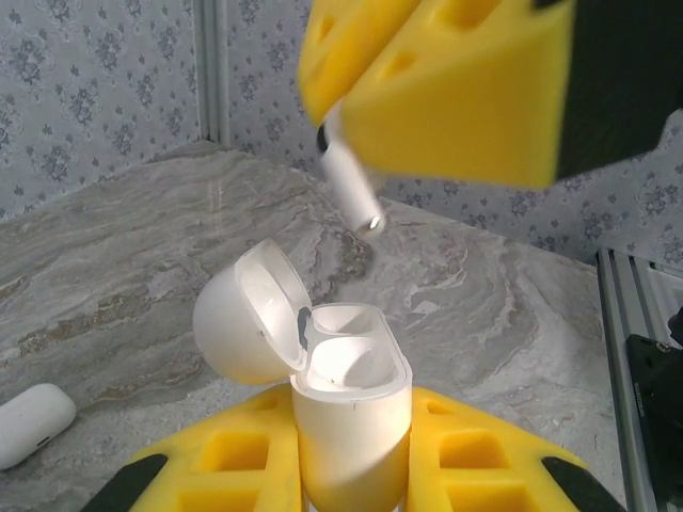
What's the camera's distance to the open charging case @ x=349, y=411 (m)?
0.065
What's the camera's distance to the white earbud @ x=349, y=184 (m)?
0.070
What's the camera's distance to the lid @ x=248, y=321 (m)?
0.069
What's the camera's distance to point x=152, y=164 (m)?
0.680
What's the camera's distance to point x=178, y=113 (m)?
0.766
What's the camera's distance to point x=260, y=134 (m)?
0.831
